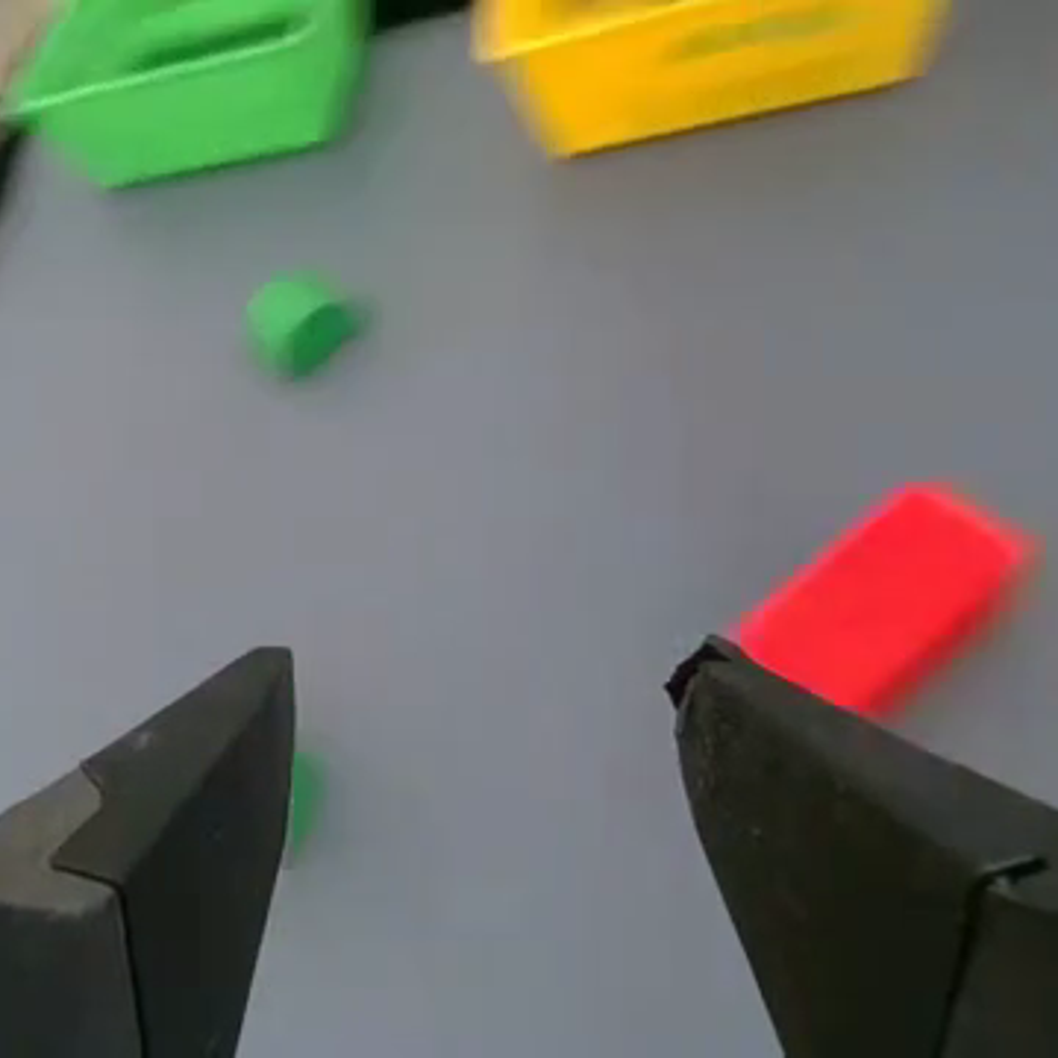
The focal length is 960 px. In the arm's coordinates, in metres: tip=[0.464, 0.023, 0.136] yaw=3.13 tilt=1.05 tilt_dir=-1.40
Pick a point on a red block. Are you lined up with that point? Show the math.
Red block: at (880, 595)
Going straight down, the gripper lands at: (626, 984)
Gap right in the picture ≈ 0.069 m
Gap up in the picture ≈ 0.066 m
Picture right, in the arm's axes = (cos(yaw), sin(yaw)) = (cos(3.13), sin(3.13)) = (-1.000, 0.012)
Picture up, in the arm's axes = (-sin(yaw), cos(yaw)) = (-0.012, -1.000)
Move = gap right × picture right + gap up × picture up = 0.069 × (-1.000, 0.012) + 0.066 × (-0.012, -1.000) = (-0.070, -0.065) m
Goal = tip + move = (0.464, 0.023) + (-0.070, -0.065) = (0.394, -0.042) m
Length of the move = √((-0.070)² + (-0.065)²) = 0.096 m
Lined up (within 0.02 m)? 0.096 ≥ 0.02, so no
